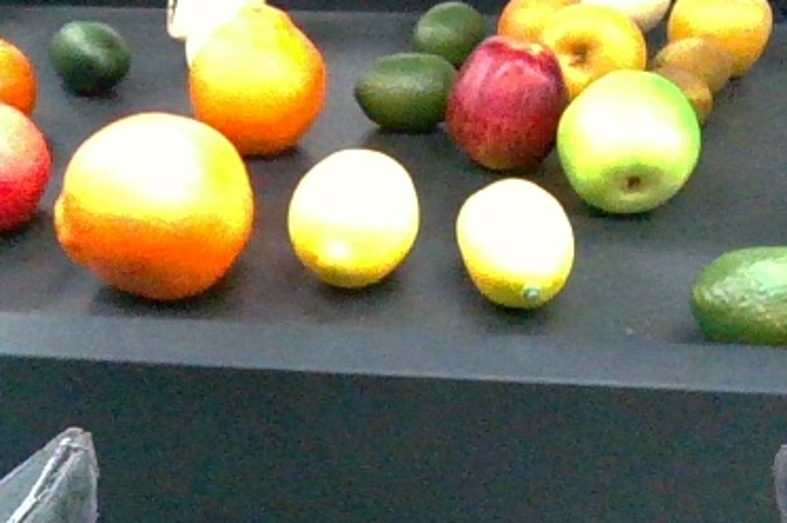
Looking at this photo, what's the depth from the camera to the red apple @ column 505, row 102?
around 542 mm
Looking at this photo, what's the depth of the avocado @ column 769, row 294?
around 372 mm
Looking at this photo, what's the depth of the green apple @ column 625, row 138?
around 495 mm
